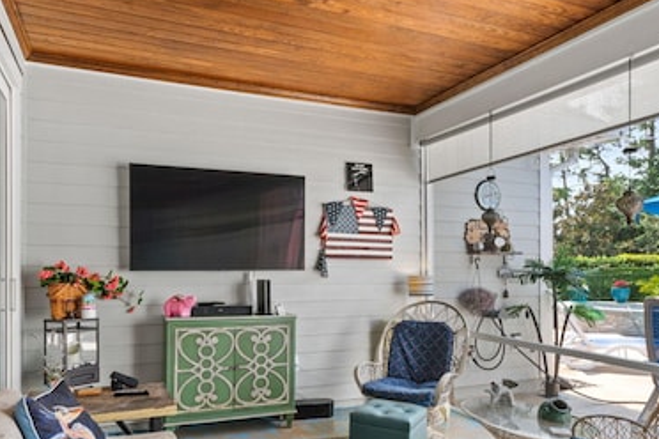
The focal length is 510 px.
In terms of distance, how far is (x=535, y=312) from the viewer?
559 centimetres

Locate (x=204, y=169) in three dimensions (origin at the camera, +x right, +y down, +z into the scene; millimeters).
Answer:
(-1045, -413, 4190)

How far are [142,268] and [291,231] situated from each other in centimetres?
129

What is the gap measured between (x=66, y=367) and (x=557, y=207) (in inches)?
201

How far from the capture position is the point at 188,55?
3.81 metres

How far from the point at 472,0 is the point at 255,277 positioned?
2638 mm

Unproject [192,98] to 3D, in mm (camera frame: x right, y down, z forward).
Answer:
(-1154, -1004, 4226)

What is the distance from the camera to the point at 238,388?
12.7 feet

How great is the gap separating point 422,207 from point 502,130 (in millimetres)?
1164

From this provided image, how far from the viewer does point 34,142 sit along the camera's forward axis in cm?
371

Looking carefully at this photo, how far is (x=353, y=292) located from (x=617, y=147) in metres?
2.55

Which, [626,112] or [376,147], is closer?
[626,112]

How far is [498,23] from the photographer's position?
3.37 meters

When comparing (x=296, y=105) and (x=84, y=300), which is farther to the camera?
(x=296, y=105)

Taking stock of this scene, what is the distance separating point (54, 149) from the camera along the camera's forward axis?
3767mm

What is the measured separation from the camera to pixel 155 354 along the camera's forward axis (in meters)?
3.96

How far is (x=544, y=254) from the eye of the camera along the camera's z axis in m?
5.67

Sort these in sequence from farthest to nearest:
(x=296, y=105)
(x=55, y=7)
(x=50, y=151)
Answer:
(x=296, y=105) > (x=50, y=151) > (x=55, y=7)

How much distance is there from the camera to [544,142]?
3.84m

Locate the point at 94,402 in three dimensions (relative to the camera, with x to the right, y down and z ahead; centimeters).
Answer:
(-147, 115, 306)

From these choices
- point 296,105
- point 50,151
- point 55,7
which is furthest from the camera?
point 296,105

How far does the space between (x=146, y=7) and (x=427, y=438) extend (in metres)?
3.43

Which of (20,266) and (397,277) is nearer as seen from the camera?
(20,266)
